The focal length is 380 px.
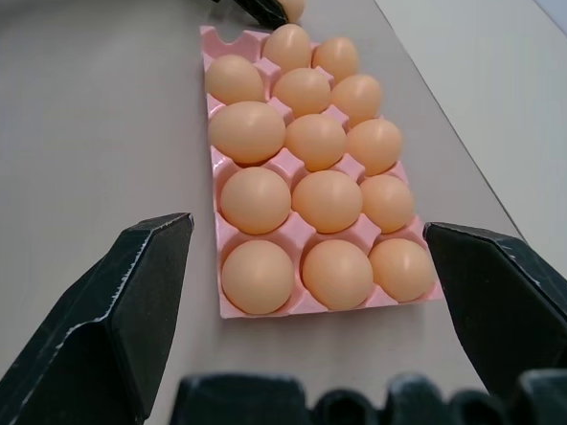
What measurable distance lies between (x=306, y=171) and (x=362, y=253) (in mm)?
67

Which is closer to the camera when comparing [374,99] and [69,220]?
[69,220]

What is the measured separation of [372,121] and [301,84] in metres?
0.058

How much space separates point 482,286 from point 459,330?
0.017m

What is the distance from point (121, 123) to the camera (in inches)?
10.24

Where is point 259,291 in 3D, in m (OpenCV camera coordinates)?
(-0.012, 0.039, 0.189)

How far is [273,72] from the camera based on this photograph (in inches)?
11.16

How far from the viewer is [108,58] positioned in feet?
0.935

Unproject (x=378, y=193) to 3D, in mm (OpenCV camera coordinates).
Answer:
(61, -12, 240)

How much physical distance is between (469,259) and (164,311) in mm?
66

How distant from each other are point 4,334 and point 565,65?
0.709 m

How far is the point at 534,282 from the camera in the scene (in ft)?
0.211

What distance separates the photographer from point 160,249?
7.6 cm

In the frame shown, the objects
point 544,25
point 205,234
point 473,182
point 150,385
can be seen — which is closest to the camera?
point 150,385

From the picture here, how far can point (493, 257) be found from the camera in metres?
0.073

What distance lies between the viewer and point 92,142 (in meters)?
0.246

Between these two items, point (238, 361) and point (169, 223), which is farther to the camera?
point (238, 361)

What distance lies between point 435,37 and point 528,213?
0.250m

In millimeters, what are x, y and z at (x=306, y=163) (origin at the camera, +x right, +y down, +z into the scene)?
(16, -32, 248)

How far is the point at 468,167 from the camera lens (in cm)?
35.0

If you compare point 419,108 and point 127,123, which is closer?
point 127,123

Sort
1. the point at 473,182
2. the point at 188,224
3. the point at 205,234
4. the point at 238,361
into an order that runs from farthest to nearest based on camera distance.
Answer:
the point at 473,182
the point at 205,234
the point at 238,361
the point at 188,224

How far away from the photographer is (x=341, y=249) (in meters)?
0.212
